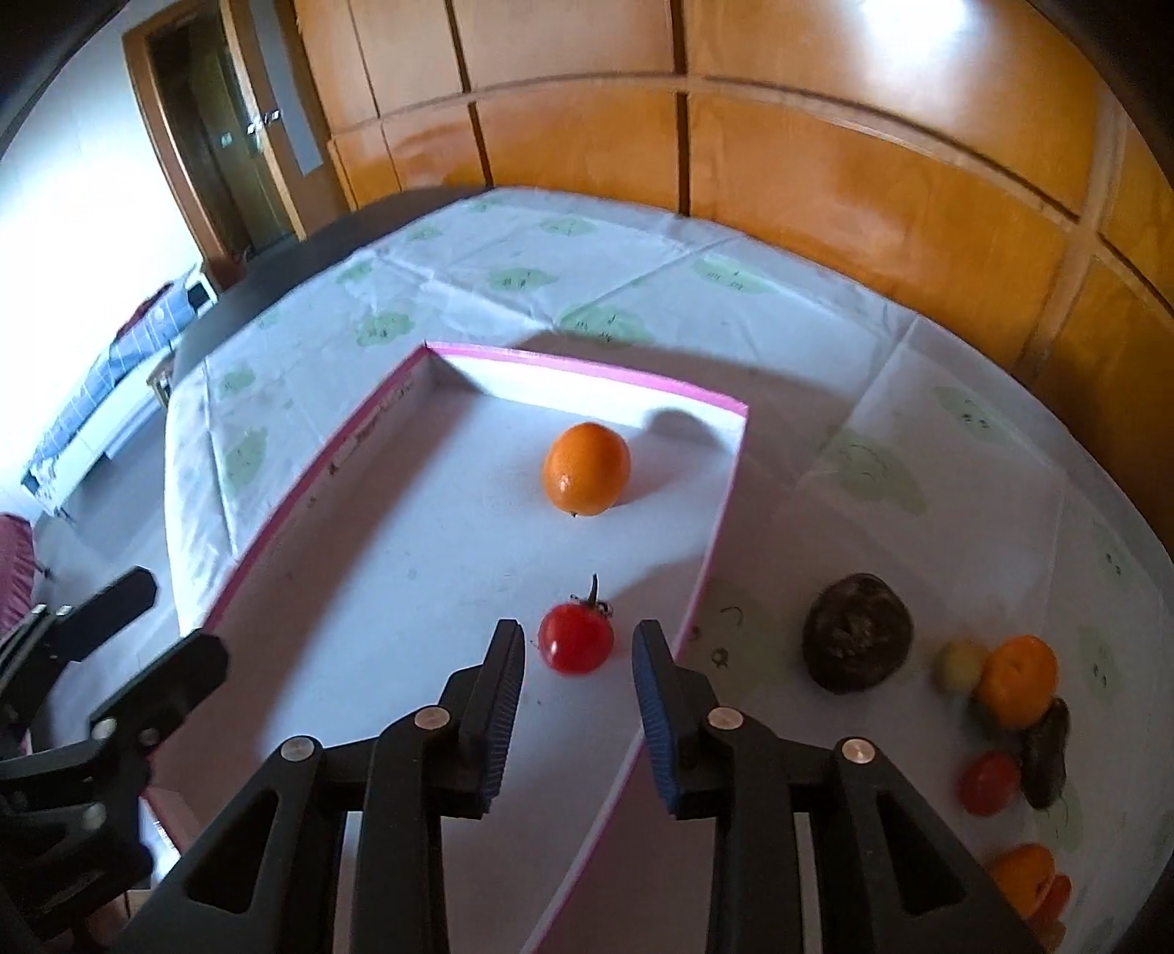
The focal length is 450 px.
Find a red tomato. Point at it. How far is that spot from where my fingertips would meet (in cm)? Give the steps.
Where the fingertips would meet: at (581, 636), depth ≈ 12.9 cm
Red tomato: at (577, 637), depth ≈ 14.5 cm
Ahead = object depth - fingertip depth = 14.5 - 12.9 = 1.6 cm
Right of the fingertips ≈ -0.1 cm
Down from the fingertips ≈ 0.5 cm
Total distance = sqrt(ahead^2 + right^2 + down^2) = sqrt(1.6^2 + (-0.1)^2 + 0.5^2) = 1.7 cm
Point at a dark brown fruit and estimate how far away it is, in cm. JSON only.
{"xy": [858, 630], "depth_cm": 13.1}
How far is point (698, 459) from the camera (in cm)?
20.4
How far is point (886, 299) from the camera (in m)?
0.28
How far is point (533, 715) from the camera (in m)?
0.15
